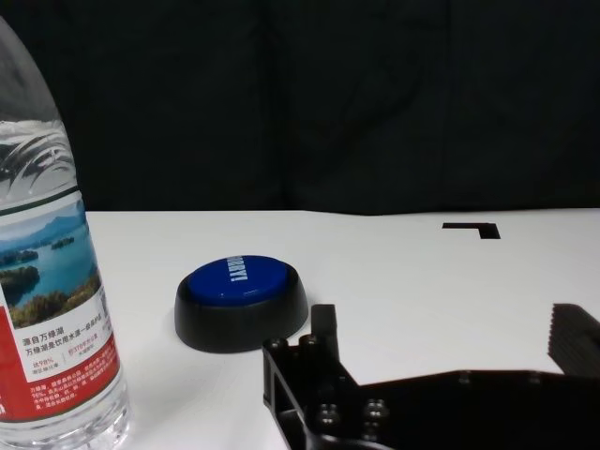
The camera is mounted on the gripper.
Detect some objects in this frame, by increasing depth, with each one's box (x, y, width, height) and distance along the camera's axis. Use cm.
clear plastic water bottle: [0, 18, 128, 432], 23.8 cm
blue push button: [188, 256, 100, 51], 35.1 cm

